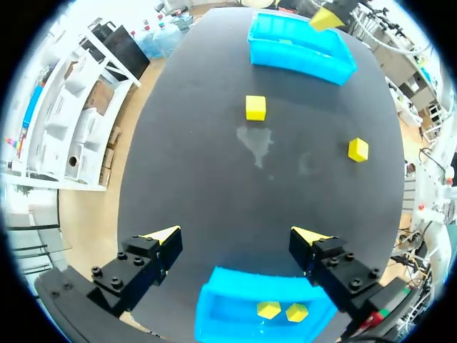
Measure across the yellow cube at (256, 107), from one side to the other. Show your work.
Actual size ≈ 3.0 cm
Edges: (245, 107), (265, 107)
Size in pixels = 265 - 245 = 20 px
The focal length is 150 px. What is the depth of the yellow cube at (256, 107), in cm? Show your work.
Depth = focal length · actual size / size in pixels = 150 · 3.0 / 20 = 22.5 cm
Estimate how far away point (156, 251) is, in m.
0.066
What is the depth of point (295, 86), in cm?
24.8
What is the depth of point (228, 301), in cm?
21.0
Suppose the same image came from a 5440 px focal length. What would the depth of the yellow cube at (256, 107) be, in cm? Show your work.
Depth = focal length · actual size / size in pixels = 5440 · 3.0 / 20 = 816.0 cm
